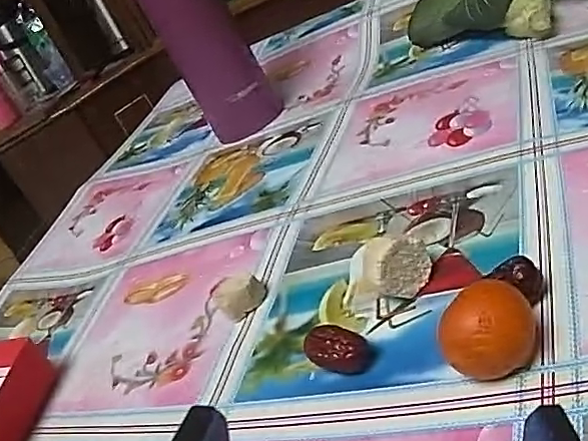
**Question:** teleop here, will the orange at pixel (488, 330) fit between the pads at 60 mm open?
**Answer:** Yep.

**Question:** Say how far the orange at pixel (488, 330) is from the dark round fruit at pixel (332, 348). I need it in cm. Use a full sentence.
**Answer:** From the orange at pixel (488, 330) to the dark round fruit at pixel (332, 348) it is 7 cm.

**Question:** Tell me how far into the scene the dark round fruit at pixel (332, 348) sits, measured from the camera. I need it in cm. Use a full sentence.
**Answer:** From the lens, the dark round fruit at pixel (332, 348) is about 23 cm away.

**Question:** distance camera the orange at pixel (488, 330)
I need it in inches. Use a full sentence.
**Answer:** The range from the camera to the orange at pixel (488, 330) is 8 in.

